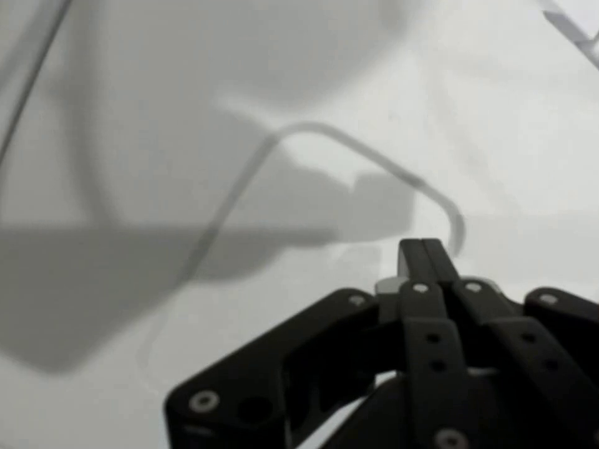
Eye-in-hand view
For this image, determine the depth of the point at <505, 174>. Its depth is about 20.9 centimetres.
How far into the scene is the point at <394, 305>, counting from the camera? Close to 12.5 centimetres.
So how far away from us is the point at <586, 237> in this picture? I'd say 21.7 centimetres.
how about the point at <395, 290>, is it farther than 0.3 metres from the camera no
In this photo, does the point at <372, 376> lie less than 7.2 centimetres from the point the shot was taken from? no
